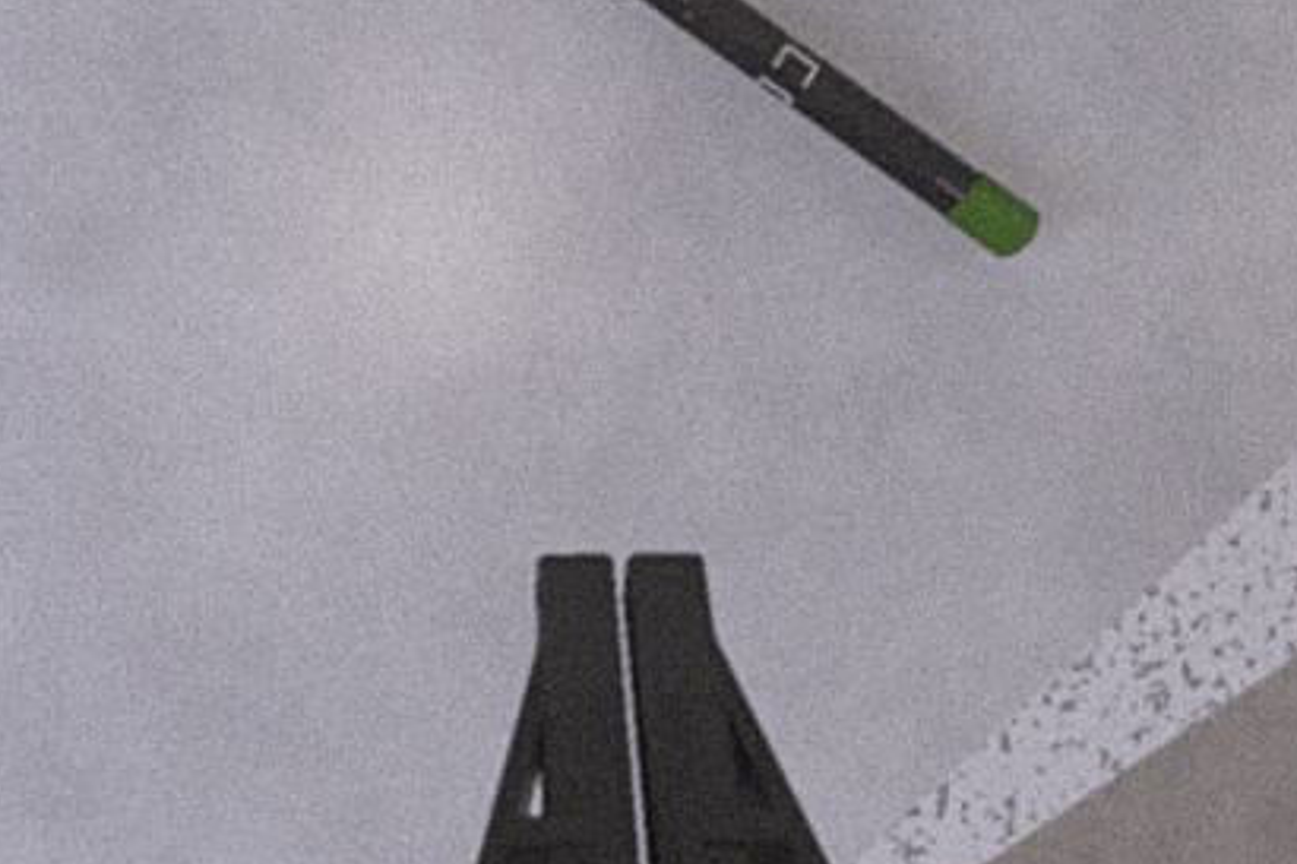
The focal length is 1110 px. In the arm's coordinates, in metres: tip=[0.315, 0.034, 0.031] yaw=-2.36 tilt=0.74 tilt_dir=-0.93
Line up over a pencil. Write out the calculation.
Pencil: pixel (694, 1)
Going straight down, the gripper lands at: (506, 452)
Offset right in the picture ≈ 0.032 m
Offset up in the picture ≈ 0.074 m
Picture right, in the arm's axes = (cos(yaw), sin(yaw)) = (cos(-2.36), sin(-2.36)) = (-0.710, -0.704)
Picture up, in the arm's axes = (-sin(yaw), cos(yaw)) = (0.704, -0.710)
Move = offset right × picture right + offset up × picture up = 0.032 × (-0.710, -0.704) + 0.074 × (0.704, -0.710) = (0.029, -0.075) m
Target = tip + move = (0.315, 0.034) + (0.029, -0.075) = (0.344, -0.041) m
Distance to move = √(0.029² + (-0.075)²) = 0.080 m
Lined up before the move (within 0.02 m)? 0.080 ≥ 0.02, so no
